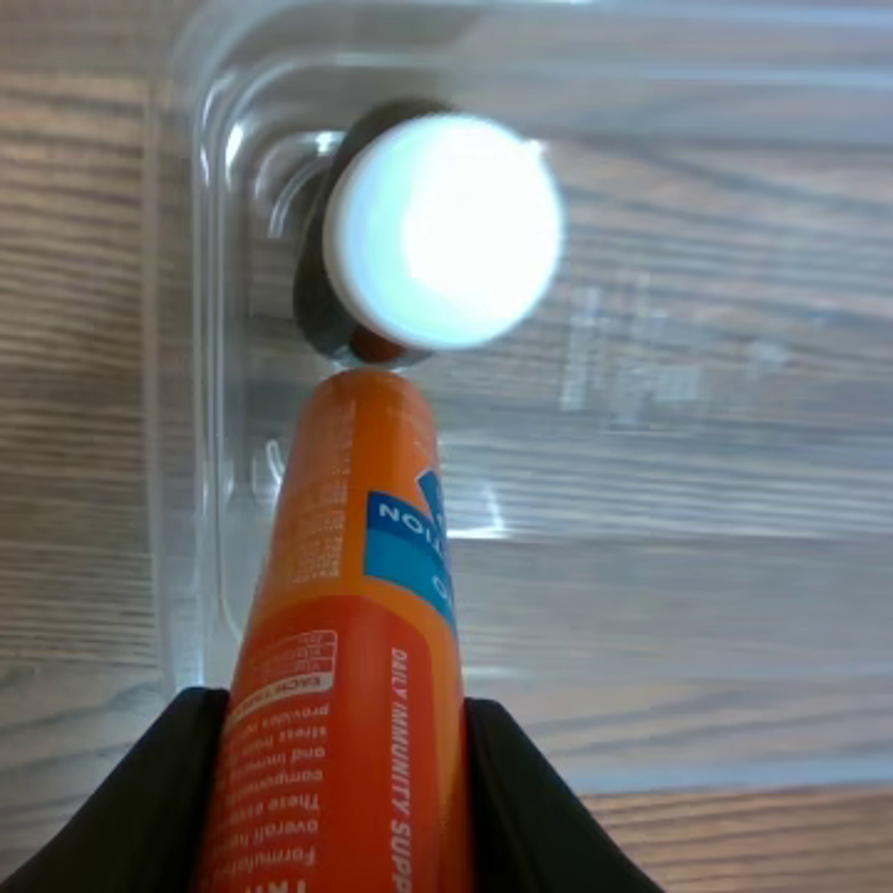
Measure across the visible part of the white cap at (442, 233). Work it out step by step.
True span ≈ 2.8 cm
Endpoints: (442, 115), (442, 348)
Apparent span = 348 − 115 = 233 px
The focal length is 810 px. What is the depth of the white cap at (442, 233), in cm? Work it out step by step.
Depth = focal length × true span ÷ apparent span = 810 × 2.8 ÷ 233 = 9.7 cm
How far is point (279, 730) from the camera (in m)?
0.076
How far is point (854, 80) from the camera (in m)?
0.211
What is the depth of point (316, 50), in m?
0.198
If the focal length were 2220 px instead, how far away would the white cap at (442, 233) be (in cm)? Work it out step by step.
Depth = focal length × true span ÷ apparent span = 2220 × 2.8 ÷ 233 = 26.7 cm
